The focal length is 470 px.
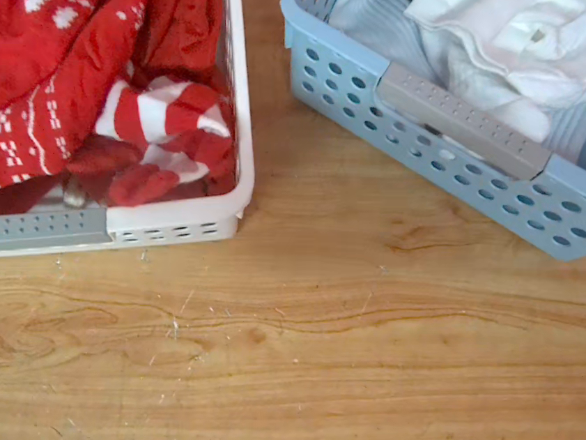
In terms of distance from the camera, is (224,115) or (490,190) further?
(490,190)

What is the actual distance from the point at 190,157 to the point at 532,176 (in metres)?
0.15

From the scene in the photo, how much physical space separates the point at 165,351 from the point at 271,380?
6.1 cm

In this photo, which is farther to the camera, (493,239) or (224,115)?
(493,239)

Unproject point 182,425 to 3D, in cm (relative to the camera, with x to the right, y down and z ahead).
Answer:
(-6.1, 10.3, 24.7)

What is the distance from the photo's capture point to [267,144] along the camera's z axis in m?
0.30

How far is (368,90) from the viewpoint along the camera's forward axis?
0.26m

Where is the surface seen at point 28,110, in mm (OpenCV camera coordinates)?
(-127, -49, 210)

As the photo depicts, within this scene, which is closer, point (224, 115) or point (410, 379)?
point (224, 115)

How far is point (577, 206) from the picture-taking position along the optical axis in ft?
0.80

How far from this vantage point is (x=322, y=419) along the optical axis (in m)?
0.26

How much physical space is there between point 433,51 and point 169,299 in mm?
205

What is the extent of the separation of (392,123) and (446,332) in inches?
4.50

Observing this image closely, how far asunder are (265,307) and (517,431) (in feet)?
0.48

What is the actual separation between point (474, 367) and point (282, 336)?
4.21 inches

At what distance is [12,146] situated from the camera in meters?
0.21

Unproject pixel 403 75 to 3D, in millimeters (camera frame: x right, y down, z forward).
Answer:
(50, -64, 229)

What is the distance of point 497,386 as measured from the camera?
0.896ft

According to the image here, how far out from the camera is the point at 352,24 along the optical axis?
0.31 m

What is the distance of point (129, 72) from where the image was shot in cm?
23.7

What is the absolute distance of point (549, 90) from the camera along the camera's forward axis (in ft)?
0.82
